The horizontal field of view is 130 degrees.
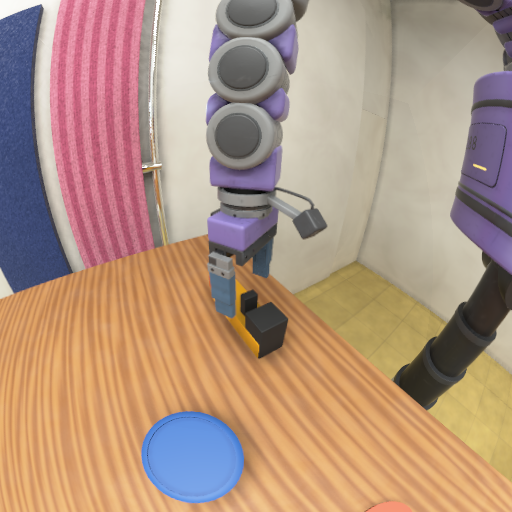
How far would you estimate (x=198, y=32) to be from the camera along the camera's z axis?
51.2 cm

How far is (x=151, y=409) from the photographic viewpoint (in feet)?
0.82

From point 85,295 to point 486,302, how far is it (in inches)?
33.52

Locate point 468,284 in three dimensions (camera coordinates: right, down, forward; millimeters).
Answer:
(1596, 214, 1152)

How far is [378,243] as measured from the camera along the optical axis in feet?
5.98

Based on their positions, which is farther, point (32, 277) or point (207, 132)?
point (32, 277)

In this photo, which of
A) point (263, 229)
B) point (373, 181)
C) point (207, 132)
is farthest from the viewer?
point (373, 181)

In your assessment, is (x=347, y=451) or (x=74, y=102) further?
(x=74, y=102)

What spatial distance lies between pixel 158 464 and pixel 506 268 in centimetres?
46.1

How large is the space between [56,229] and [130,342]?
0.61 metres

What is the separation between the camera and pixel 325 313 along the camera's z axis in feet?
4.91

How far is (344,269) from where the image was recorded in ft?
6.42

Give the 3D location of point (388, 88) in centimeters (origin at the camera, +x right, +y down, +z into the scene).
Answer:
(103.3, -130.6, 120.0)

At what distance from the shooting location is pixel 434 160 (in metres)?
1.17

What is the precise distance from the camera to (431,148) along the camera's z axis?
1.16 meters

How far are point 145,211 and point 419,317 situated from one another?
6.396 feet

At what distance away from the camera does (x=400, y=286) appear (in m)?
1.72

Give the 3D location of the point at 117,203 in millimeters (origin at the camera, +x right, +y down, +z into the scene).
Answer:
(-481, -182, 667)

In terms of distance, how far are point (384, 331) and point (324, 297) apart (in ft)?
1.73

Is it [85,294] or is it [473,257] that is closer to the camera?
[85,294]

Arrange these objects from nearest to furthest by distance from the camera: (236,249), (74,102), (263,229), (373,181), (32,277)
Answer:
(236,249) < (263,229) < (74,102) < (32,277) < (373,181)

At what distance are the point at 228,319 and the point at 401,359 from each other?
1.33 meters

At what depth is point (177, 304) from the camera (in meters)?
0.44
